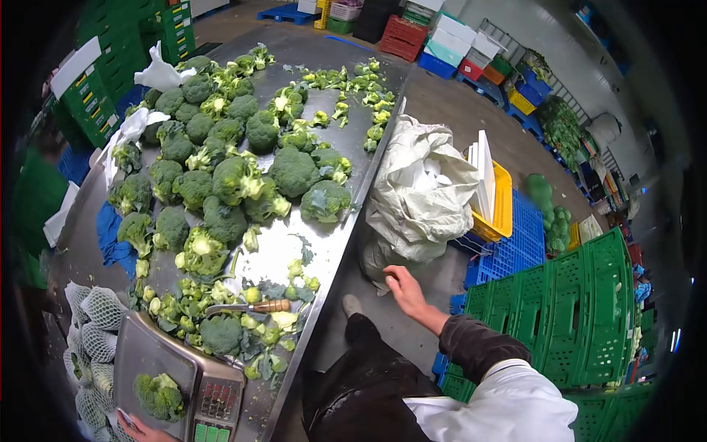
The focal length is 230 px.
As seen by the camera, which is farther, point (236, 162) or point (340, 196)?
point (340, 196)

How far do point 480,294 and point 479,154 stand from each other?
0.859 metres

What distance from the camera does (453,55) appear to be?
7.526 ft

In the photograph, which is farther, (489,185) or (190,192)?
(489,185)

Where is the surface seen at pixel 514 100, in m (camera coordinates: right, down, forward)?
(2.874, -2.157, 2.839)

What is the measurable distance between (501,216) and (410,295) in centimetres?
131.1

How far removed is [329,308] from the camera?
1.164m

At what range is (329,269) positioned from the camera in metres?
0.545

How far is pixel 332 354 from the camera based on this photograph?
1161 millimetres

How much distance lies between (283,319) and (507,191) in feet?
5.479

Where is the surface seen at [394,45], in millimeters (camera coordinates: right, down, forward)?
(601, -2635, 2588)

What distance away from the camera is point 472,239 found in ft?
4.372

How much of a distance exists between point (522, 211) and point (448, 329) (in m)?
2.158

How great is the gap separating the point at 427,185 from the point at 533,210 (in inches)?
73.66

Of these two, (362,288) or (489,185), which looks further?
(489,185)

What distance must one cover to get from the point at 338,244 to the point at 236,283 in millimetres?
283

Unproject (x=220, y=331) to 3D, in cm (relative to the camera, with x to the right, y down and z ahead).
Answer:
(-27.7, 22.8, 36.8)

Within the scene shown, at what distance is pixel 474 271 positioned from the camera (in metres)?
1.523

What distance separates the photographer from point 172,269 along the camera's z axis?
449 millimetres

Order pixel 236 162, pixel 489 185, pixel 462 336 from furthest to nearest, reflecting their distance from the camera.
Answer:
pixel 489 185, pixel 236 162, pixel 462 336

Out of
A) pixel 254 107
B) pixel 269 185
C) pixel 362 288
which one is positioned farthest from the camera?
pixel 362 288

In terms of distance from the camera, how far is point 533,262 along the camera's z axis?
161.2 centimetres

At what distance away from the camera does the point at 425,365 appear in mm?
1226
